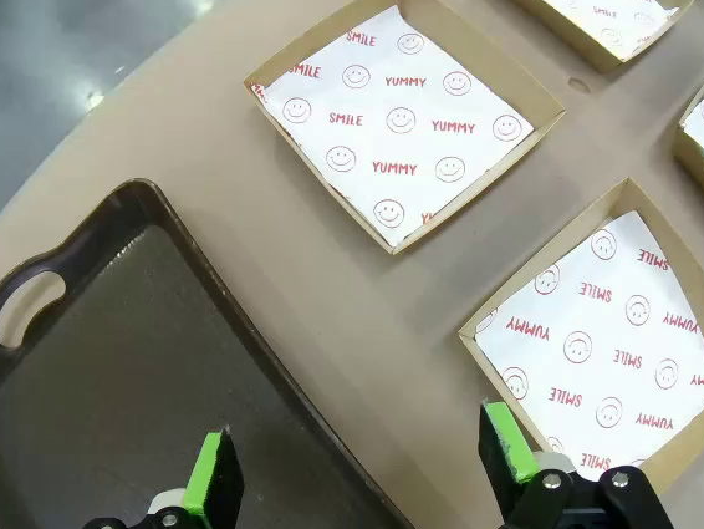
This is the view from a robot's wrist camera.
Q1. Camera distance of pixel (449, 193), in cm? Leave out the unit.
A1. 25.5

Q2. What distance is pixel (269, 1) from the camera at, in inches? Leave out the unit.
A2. 12.0

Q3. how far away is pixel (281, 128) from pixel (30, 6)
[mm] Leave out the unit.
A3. 2040

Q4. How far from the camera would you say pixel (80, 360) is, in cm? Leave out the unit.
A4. 26.2

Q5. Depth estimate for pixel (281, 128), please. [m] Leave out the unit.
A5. 0.247

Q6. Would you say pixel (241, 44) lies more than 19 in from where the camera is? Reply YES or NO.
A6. NO

